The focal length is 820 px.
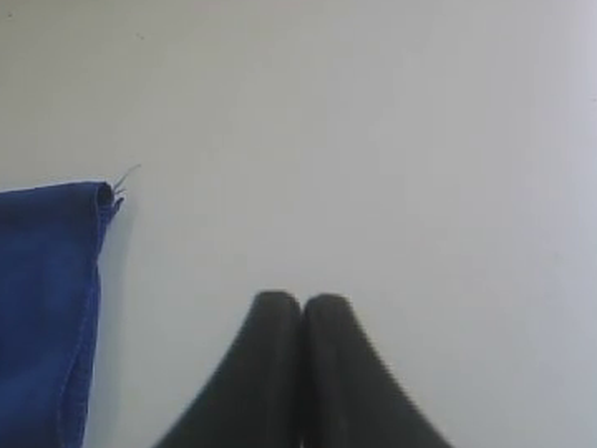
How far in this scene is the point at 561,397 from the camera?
35.8 centimetres

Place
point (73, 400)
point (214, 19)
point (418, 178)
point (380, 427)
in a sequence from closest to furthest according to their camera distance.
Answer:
point (380, 427)
point (73, 400)
point (418, 178)
point (214, 19)

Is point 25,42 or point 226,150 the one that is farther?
point 25,42

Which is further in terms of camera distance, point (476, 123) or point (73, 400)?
point (476, 123)

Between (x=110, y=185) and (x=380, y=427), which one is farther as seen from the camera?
(x=110, y=185)

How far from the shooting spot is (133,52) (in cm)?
59.1

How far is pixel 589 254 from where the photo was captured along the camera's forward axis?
407mm

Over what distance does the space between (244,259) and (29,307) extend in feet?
0.366

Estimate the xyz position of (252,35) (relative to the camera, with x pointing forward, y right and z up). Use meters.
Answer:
(0.585, -0.033, 0.137)

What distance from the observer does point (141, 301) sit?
428 millimetres

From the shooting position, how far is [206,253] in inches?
17.50

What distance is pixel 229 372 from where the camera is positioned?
0.094 m

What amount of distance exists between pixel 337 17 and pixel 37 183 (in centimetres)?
24.1

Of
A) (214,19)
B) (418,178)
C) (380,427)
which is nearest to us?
(380,427)

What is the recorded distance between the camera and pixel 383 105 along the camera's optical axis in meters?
0.508

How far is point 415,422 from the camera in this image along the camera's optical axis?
8.6cm

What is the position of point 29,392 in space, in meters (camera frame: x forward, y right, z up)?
(0.383, -0.122, -0.075)

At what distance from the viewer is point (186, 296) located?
426 mm

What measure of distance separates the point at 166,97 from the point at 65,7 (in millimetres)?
172

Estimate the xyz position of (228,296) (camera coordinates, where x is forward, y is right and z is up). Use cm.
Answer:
(42.2, -3.6, -3.6)

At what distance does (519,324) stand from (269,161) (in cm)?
17.8

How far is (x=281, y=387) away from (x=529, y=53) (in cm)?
47.5

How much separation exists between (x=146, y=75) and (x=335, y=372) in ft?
1.647
